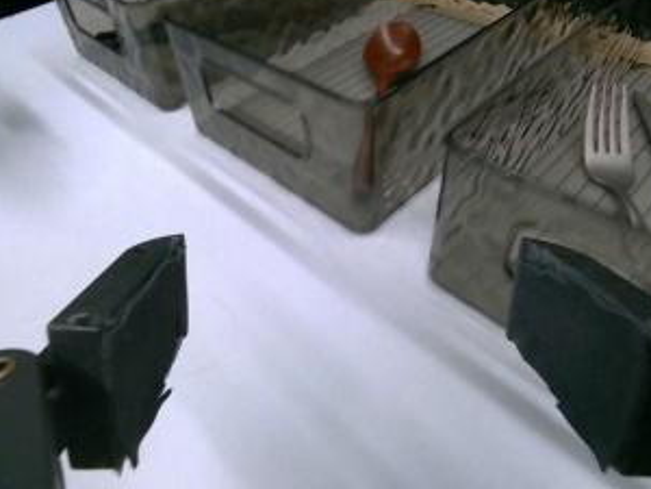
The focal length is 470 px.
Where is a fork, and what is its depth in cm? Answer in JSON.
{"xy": [610, 157], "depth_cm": 25.6}
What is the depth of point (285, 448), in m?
0.17
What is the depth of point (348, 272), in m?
0.22
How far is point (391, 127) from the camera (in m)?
0.20
